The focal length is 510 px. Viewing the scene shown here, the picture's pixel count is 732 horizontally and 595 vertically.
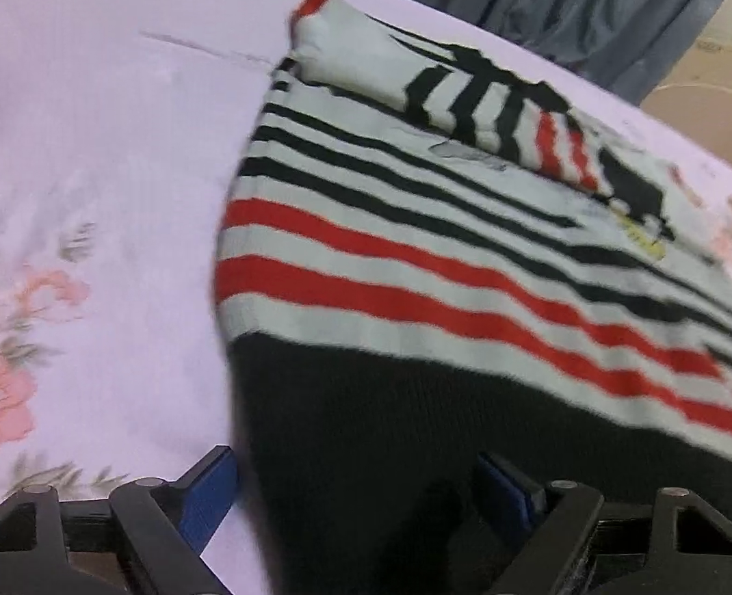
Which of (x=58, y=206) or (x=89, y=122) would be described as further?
(x=89, y=122)

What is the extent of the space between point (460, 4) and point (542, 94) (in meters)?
1.261

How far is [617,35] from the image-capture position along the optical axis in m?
1.422

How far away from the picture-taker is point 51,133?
202 mm

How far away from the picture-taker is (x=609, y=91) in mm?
1602

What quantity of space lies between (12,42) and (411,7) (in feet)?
1.745

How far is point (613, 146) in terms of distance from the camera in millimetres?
512

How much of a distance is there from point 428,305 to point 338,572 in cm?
11.2

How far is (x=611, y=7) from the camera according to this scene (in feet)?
4.505

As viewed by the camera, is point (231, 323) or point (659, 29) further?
point (659, 29)

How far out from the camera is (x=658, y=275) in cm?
31.8

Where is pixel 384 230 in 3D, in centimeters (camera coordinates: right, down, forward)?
(0.8, -3.0, 22.8)

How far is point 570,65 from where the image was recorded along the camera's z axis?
153.4 centimetres

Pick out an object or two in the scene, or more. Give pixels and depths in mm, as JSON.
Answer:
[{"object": "pink floral bedsheet", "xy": [16, 137], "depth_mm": 192}, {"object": "chest", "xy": [460, 180], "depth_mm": 292}, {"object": "white sweater", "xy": [494, 288], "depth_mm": 230}]

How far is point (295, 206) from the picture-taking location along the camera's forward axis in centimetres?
21.6

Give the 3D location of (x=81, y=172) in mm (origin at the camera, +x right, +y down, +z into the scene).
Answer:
(-122, -56, 193)

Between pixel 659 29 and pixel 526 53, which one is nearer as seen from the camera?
pixel 526 53
